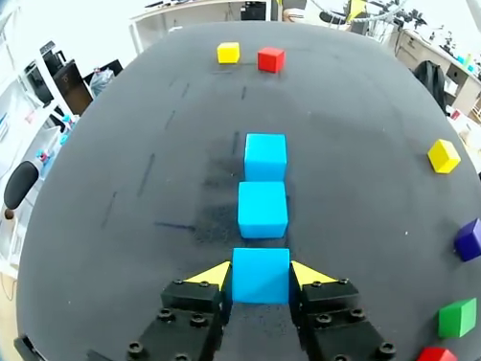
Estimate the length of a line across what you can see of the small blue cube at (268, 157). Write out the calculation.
True size ≈ 3.1 cm
Endpoints: (244, 157), (286, 157)
Size in the image = 286 - 244 = 42 px
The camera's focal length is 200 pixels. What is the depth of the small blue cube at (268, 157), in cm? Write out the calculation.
Distance = focal length × true size / size in the image = 200 × 3.1 / 42 = 14.8 cm
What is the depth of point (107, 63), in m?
1.220
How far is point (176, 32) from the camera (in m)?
0.447
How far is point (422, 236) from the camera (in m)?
0.140
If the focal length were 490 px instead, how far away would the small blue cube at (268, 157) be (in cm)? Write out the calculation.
Distance = focal length × true size / size in the image = 490 × 3.1 / 42 = 36.2 cm
